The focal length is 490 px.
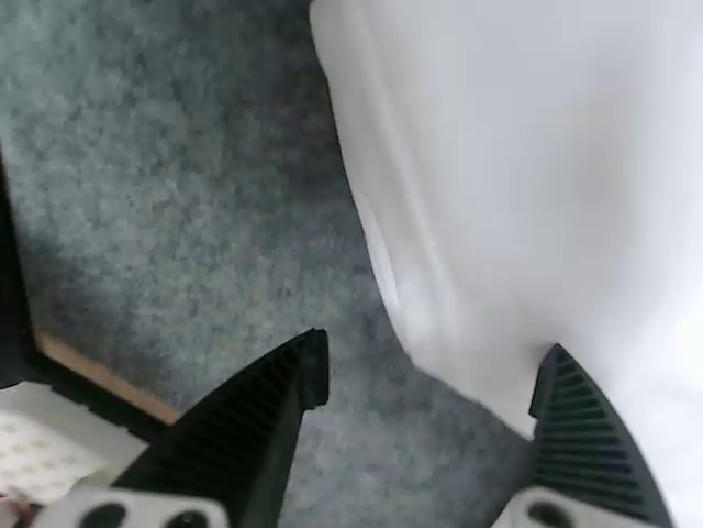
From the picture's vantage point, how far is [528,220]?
0.136m

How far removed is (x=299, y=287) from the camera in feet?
0.494

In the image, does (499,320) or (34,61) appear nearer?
(34,61)

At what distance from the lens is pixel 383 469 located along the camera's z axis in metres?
0.187

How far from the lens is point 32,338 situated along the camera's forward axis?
0.548ft

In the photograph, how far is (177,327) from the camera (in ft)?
0.526

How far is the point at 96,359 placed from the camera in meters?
0.168

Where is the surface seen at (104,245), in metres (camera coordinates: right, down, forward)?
(-0.076, -0.006, 0.146)

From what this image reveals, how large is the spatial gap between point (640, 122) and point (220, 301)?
126 mm

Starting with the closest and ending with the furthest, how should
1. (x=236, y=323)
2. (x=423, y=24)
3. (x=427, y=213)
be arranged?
(x=423, y=24)
(x=427, y=213)
(x=236, y=323)

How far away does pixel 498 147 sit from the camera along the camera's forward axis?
0.127 m

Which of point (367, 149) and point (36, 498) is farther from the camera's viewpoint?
point (36, 498)

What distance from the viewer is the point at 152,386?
0.568 feet

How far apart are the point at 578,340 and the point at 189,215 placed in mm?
122

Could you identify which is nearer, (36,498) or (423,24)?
(423,24)

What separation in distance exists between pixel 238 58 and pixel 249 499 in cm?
9.6

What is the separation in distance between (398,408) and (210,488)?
0.100m

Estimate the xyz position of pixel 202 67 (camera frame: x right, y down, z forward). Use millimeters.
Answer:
(-38, -47, 120)

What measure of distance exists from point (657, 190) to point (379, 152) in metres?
0.073

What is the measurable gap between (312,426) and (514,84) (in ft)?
0.424

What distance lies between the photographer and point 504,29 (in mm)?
114

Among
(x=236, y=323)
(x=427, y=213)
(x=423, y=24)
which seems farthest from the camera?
(x=236, y=323)

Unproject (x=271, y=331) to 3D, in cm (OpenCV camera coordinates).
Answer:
(-2.9, 2.2, 15.9)
